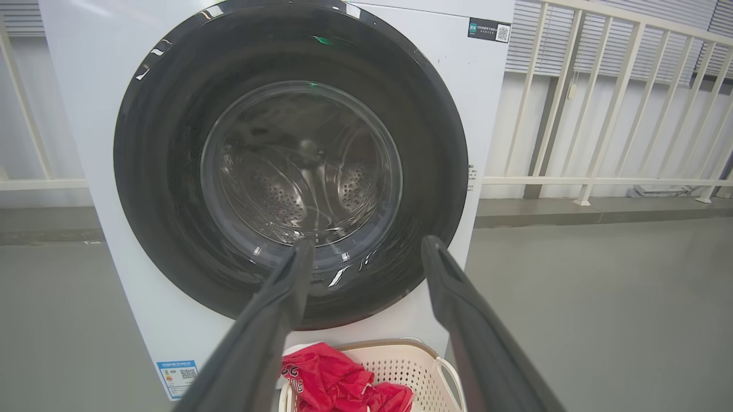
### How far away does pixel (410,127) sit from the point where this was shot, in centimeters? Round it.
39 cm

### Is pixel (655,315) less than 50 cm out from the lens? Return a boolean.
false

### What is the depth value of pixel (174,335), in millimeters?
470 mm

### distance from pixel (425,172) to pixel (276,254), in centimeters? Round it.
28 cm

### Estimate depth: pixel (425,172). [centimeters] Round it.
41 cm

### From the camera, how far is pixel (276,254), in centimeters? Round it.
47 cm

